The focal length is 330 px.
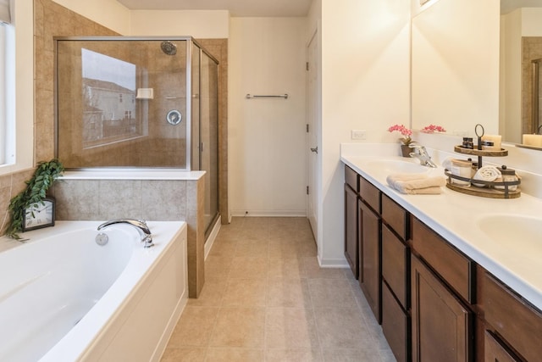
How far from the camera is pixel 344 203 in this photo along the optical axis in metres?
2.69

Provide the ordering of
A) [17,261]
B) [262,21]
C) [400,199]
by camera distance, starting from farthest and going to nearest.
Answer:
1. [262,21]
2. [17,261]
3. [400,199]

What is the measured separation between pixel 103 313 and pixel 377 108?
228cm

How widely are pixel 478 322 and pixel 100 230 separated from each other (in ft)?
6.39

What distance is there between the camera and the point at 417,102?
2502 millimetres

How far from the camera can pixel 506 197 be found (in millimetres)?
1359

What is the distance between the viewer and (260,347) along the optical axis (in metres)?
1.80

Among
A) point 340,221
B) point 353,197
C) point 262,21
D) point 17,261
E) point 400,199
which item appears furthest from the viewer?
point 262,21

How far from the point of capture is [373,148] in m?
2.64

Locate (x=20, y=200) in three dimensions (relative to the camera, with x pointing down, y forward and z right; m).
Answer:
(0.12, 1.99, -1.49)

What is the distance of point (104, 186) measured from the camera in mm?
2203

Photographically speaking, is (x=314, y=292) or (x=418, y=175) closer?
(x=418, y=175)

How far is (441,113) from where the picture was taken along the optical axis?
7.19ft

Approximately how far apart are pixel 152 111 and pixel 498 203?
8.11ft

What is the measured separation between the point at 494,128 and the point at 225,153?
2.82 meters

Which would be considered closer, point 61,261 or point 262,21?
point 61,261

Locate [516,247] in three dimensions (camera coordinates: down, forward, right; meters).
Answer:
(0.21, 1.07, 0.78)

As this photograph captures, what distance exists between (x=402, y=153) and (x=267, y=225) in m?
1.86

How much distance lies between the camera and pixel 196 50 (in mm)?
2697

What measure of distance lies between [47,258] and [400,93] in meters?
2.63

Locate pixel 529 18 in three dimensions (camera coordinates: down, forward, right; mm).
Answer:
(-682, 1401, 1085)

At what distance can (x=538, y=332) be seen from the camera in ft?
2.12
